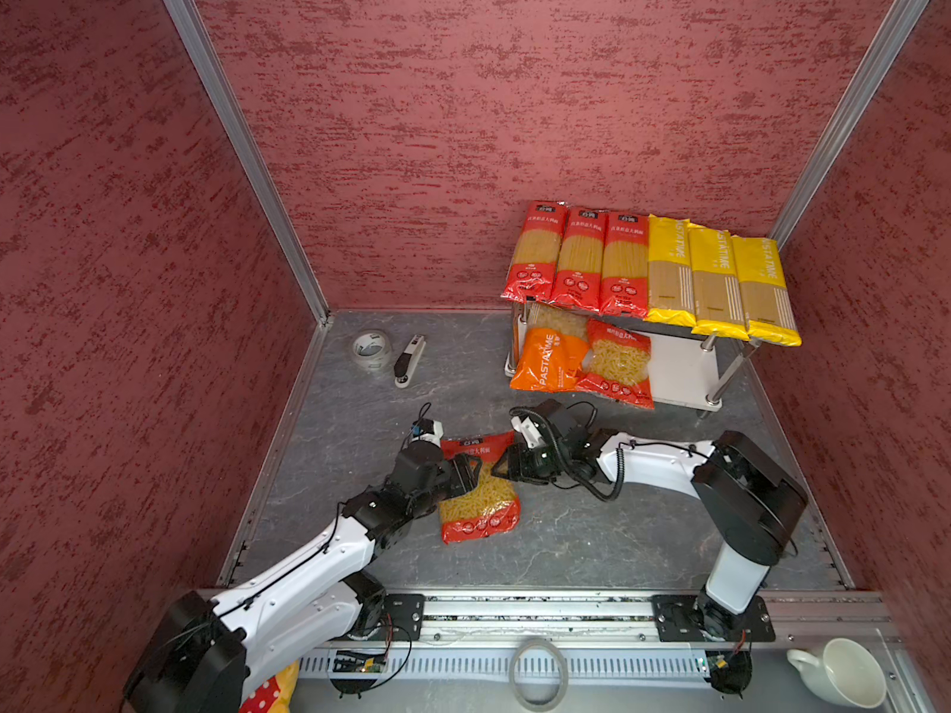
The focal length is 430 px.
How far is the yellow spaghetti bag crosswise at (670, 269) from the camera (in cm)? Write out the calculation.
Actual size ≈ 7.7 cm
Edges: (648, 268), (692, 270)
Apparent size = √((692 - 648)² + (270 - 268)²) = 44 px
Distance from the camera = focal length × actual size / apparent size = 430 × 7.7 / 44 = 75.2 cm
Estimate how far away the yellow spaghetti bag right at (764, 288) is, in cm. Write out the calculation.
Actual size ≈ 8.0 cm
Edges: (742, 292), (786, 285)
Apparent size = √((786 - 742)² + (292 - 285)²) = 45 px
Distance from the camera = focal length × actual size / apparent size = 430 × 8.0 / 45 = 76.4 cm
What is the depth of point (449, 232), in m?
1.053
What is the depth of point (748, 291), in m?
0.762
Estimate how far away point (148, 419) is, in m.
0.668
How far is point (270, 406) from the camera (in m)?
1.020
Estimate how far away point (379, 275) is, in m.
1.167
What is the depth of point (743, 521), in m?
0.470
